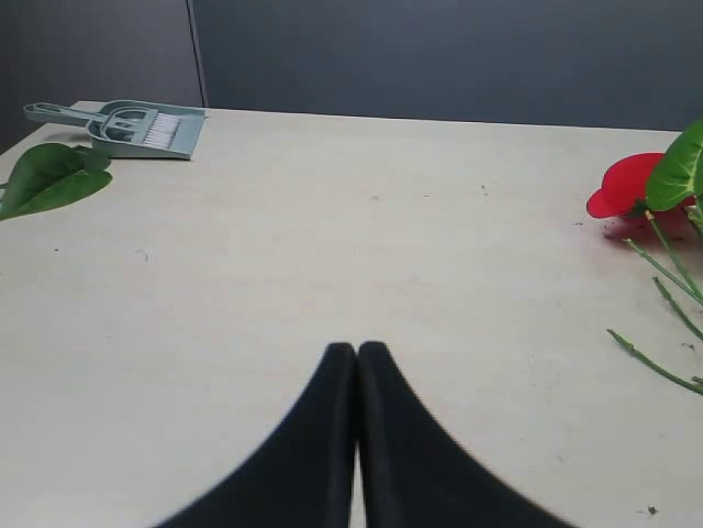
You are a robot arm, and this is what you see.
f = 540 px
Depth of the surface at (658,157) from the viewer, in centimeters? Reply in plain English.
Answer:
The surface at (658,157) lies at roughly 41.5 cm from the camera.
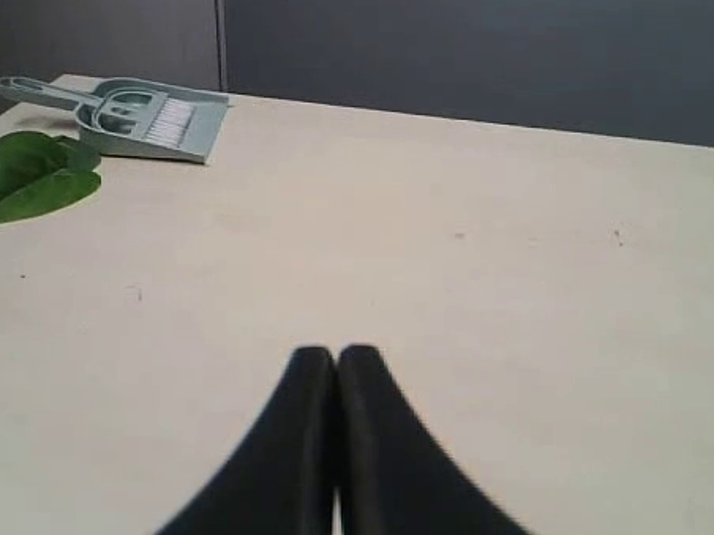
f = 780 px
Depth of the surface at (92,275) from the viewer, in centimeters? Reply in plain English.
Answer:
The surface at (92,275) lies at roughly 46.5 cm from the camera.
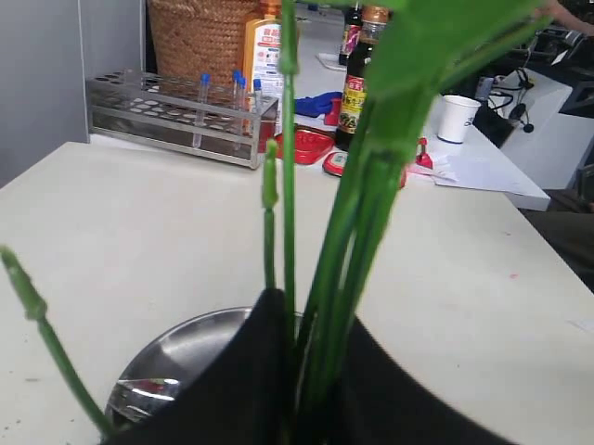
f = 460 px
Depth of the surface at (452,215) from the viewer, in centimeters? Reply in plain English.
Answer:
The surface at (452,215) lies at roughly 66.8 cm from the camera.
